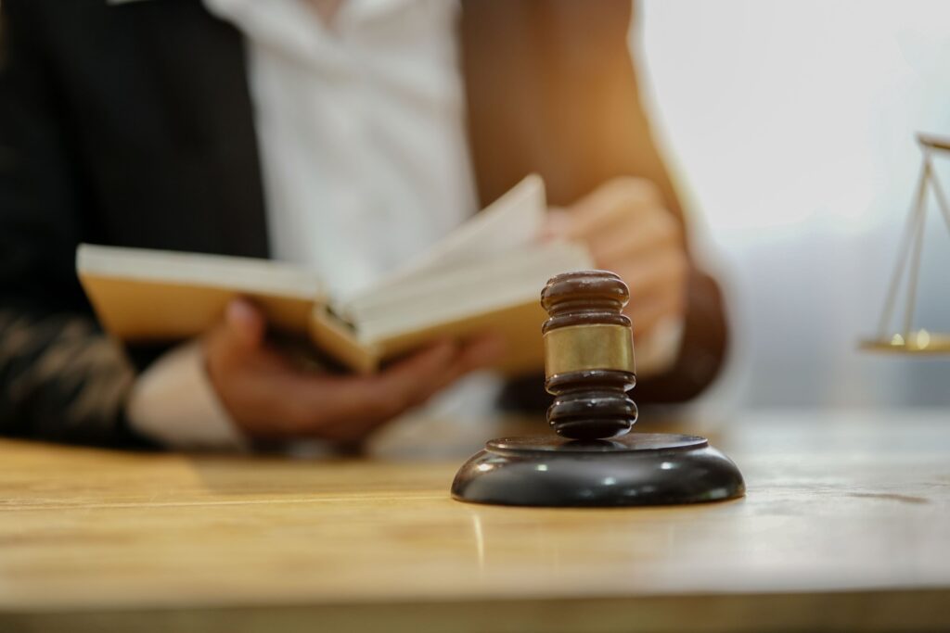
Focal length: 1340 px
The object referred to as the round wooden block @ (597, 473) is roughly 104 millimeters long.
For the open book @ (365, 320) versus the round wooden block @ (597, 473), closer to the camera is the round wooden block.
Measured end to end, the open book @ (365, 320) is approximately 261 millimeters.
